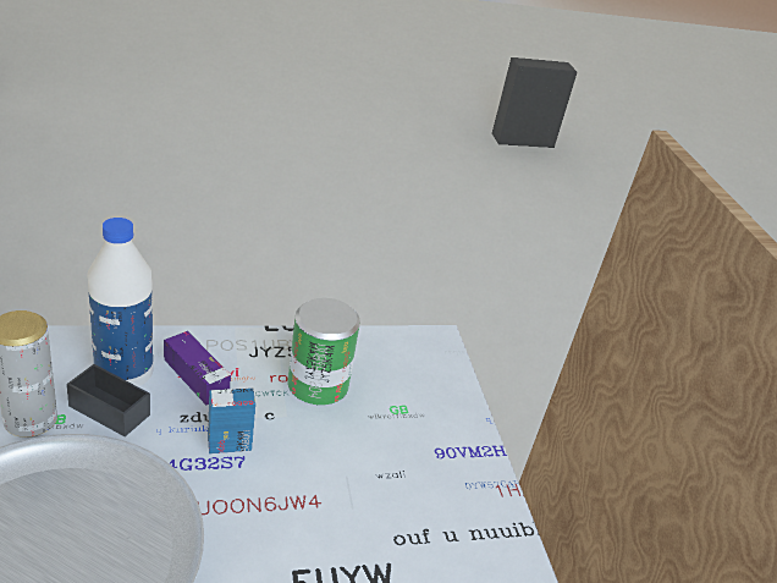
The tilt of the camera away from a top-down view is 54°.
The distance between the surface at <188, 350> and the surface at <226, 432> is 5.4 in.
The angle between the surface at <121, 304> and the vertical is 0°.
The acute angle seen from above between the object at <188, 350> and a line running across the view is 48°.
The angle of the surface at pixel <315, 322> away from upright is 90°.
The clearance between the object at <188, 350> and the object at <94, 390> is 2.3 in.
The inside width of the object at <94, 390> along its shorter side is 1.4 in.
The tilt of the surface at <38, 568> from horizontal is 0°.
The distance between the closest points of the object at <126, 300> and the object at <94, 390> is 0.2 in.
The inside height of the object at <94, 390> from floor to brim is 1.2 in.
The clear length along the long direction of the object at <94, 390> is 2.9 in.
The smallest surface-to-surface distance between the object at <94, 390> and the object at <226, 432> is 2.8 in.
